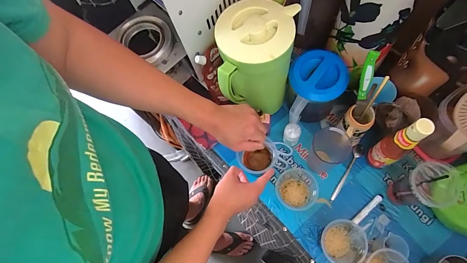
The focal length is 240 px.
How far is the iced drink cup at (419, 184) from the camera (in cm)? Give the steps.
Edges: (389, 185), (459, 196)
Physical size parallel to the image plane ≈ 15.7 cm
Size in pixels = √((459 - 389)² + (196 - 185)²) = 71 px
Depth = focal length × physical size / size in pixels = 240 × 15.7 / 71 = 53.1 cm
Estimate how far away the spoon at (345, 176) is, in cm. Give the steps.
Edges: (361, 147), (329, 200)
Physical size parallel to the image plane ≈ 16.3 cm
Size in pixels = √((361 - 329)² + (200 - 147)²) = 62 px
Depth = focal length × physical size / size in pixels = 240 × 16.3 / 62 = 63.1 cm
